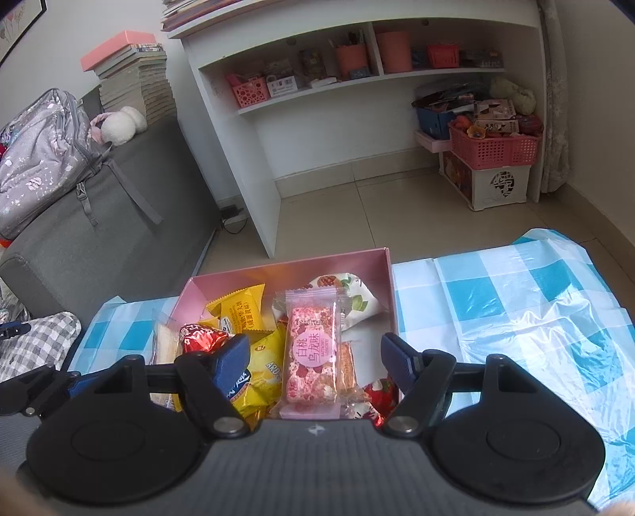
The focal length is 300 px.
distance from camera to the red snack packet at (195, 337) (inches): 9
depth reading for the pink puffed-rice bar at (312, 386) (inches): 7
